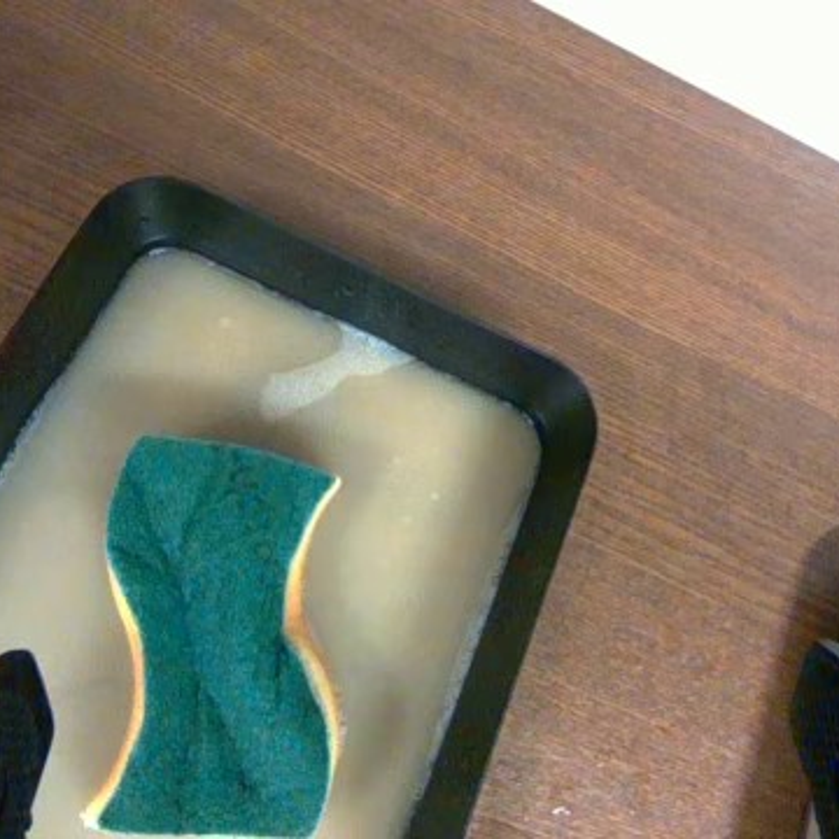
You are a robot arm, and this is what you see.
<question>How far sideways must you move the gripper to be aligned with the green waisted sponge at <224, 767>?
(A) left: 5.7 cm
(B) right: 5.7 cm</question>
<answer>A</answer>
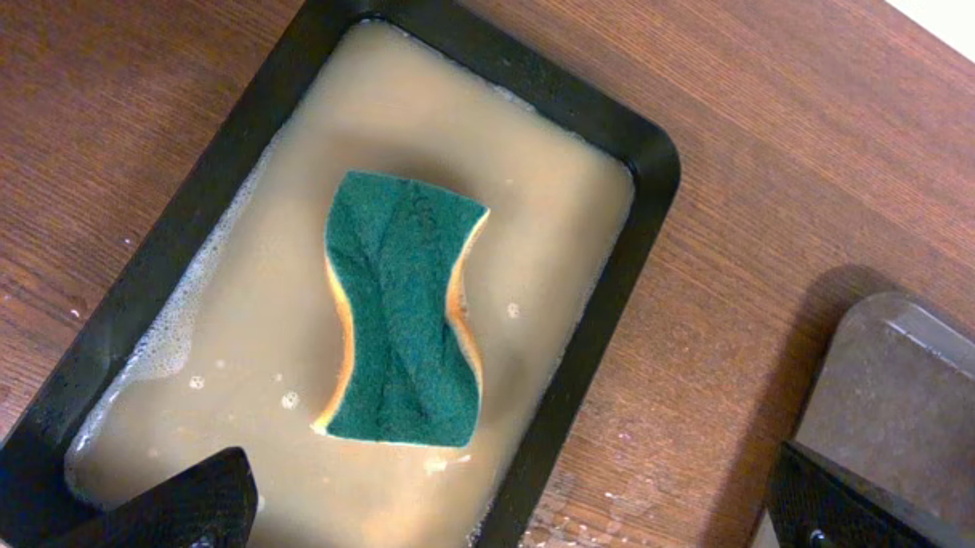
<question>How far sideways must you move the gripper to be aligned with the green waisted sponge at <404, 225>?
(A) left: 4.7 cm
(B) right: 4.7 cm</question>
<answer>A</answer>
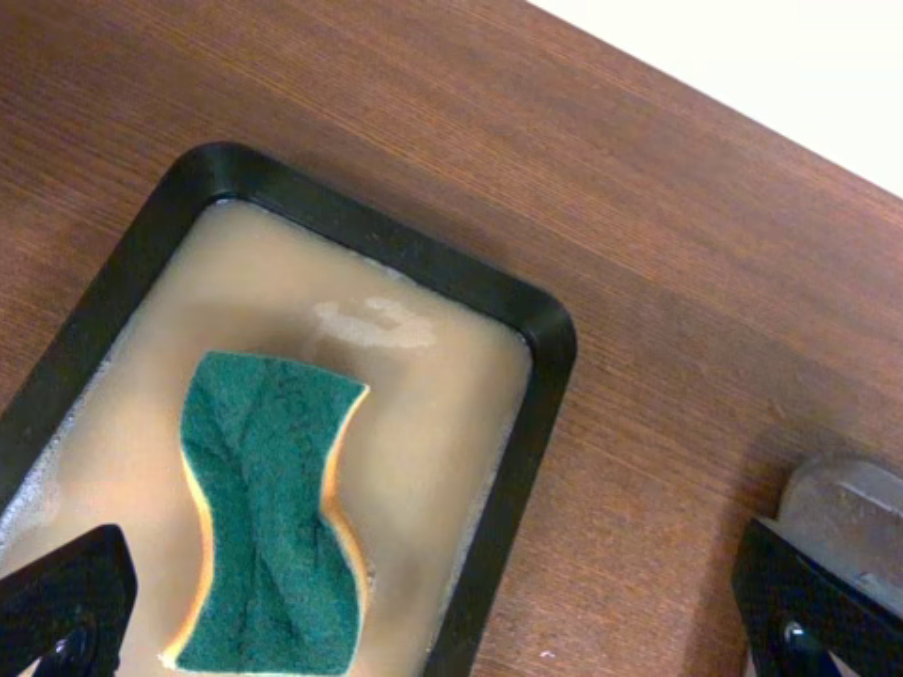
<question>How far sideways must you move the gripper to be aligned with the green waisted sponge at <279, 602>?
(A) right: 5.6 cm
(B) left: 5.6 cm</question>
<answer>B</answer>
